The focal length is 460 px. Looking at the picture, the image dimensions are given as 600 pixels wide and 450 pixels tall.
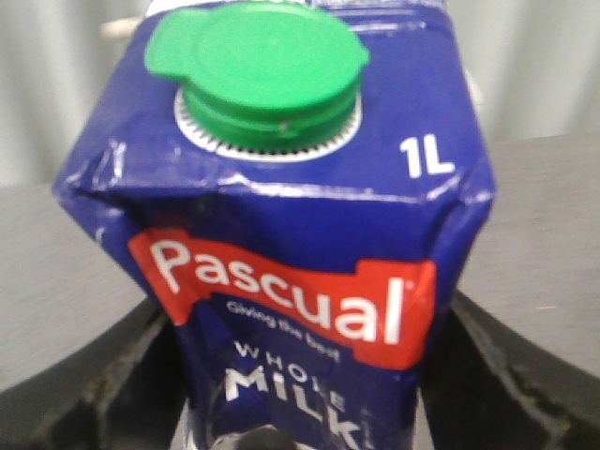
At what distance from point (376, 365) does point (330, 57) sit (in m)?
0.051

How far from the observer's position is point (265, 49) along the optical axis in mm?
66

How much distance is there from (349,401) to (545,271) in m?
0.344

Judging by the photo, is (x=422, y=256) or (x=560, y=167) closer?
(x=422, y=256)

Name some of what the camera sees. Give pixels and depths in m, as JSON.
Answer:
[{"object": "tall blue-topped milk carton", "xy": [280, 235], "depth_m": 0.065}]

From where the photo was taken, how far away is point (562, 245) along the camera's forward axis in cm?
40.3

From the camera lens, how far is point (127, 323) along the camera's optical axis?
9.1cm

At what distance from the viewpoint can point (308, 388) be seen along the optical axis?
0.089 metres

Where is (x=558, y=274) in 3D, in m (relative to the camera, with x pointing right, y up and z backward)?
(0.206, -0.056, -0.371)

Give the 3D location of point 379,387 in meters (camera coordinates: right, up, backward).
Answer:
(0.014, -0.033, -0.083)

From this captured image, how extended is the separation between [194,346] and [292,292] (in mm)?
29

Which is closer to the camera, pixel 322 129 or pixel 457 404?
pixel 322 129

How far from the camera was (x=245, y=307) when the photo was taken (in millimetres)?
80

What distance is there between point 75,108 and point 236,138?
0.487m

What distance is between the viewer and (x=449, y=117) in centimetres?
6.8

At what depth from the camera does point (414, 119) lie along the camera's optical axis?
6.8 centimetres

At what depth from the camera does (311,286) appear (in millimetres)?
70

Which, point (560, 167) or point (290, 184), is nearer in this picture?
point (290, 184)
